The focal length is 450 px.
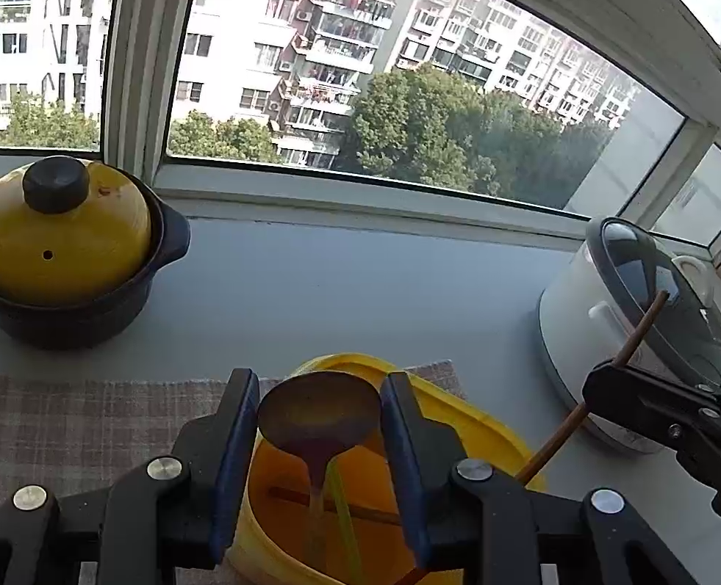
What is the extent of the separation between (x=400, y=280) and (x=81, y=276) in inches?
13.20

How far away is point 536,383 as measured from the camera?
18.41 inches

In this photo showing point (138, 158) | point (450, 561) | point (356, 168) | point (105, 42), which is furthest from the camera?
point (356, 168)

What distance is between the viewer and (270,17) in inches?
14.41

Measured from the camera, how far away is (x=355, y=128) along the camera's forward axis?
0.502 metres

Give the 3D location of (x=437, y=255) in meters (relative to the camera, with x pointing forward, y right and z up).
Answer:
(0.560, 0.097, 0.045)

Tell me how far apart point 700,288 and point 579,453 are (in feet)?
0.722

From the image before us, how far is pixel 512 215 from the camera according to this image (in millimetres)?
676

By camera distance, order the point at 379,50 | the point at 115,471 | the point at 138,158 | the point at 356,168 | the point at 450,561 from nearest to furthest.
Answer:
the point at 450,561 → the point at 115,471 → the point at 138,158 → the point at 379,50 → the point at 356,168

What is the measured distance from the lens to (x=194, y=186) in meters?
0.451

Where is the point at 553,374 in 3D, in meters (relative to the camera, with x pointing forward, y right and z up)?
(0.451, 0.209, -0.089)

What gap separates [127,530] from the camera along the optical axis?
59 millimetres

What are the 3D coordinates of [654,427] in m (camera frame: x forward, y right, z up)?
(0.121, 0.097, -0.045)

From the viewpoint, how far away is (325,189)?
0.527m

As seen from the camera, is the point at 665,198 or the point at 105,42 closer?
the point at 105,42

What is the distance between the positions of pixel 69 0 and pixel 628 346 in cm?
47.1

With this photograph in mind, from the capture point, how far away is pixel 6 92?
0.317 m

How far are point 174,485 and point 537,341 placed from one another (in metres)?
0.512

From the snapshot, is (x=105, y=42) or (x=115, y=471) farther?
(x=105, y=42)

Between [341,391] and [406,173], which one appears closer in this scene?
[341,391]

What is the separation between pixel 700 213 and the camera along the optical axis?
39.39 inches

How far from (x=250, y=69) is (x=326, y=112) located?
4.03 inches

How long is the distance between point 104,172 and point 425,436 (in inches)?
12.57
